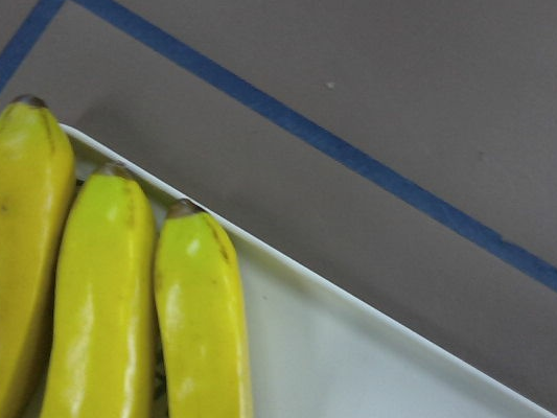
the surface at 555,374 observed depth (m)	0.23
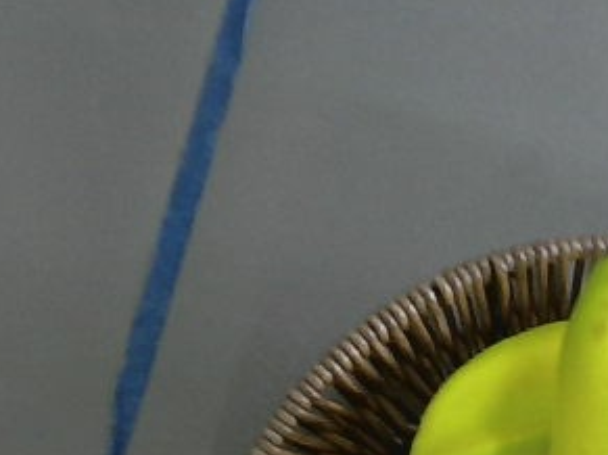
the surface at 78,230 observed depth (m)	0.31
